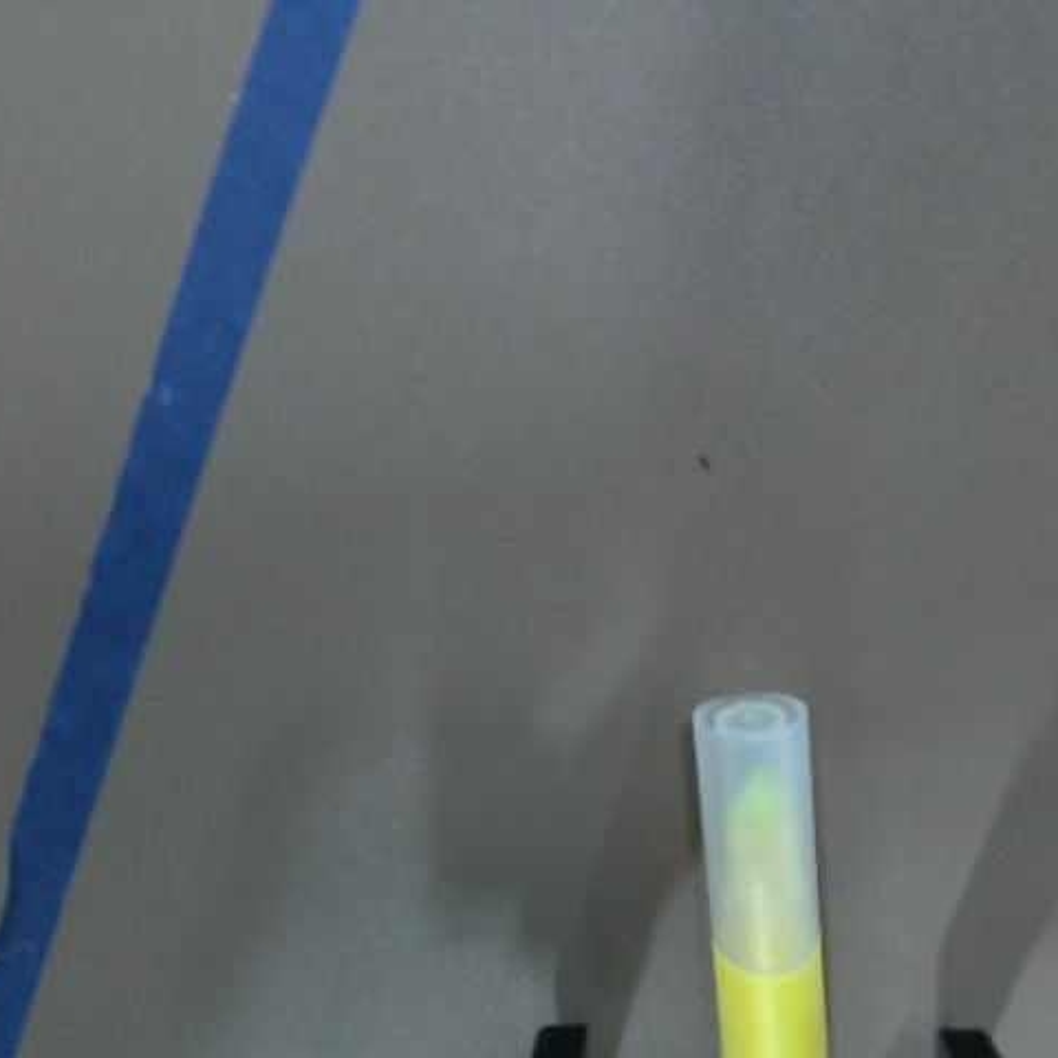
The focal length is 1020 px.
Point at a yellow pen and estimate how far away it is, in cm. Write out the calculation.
Position in the image: (761, 904)
Endpoints: (705, 881), (817, 874)
Size in pixels = sqrt((817 - 705)^2 + (881 - 874)^2) = 112 px
Real size: about 1.6 cm
Depth = focal length * real size / size in pixels = 1020 * 1.6 / 112 = 14.6 cm
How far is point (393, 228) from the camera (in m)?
0.131
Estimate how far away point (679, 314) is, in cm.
13.4
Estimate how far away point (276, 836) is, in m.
0.148
